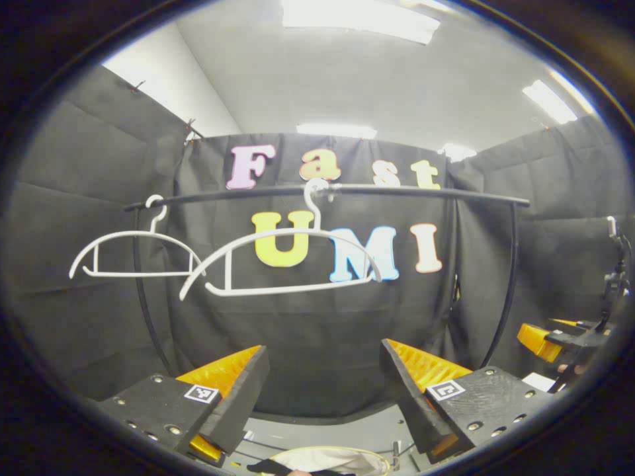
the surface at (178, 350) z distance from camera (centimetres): 92
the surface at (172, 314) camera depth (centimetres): 96
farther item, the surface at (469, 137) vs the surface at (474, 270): surface at (469, 137)
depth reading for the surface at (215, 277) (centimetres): 104
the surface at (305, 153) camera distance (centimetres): 130
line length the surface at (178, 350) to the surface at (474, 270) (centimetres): 192
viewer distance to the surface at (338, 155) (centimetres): 131
